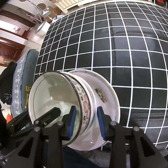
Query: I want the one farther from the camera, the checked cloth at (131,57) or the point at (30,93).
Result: checked cloth at (131,57)
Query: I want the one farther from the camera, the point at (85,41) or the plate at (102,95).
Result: point at (85,41)
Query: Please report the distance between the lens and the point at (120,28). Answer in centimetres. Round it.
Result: 18
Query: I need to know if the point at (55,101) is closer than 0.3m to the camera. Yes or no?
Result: Yes
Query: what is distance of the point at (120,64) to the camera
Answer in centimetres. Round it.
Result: 17
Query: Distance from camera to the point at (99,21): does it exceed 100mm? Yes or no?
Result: Yes
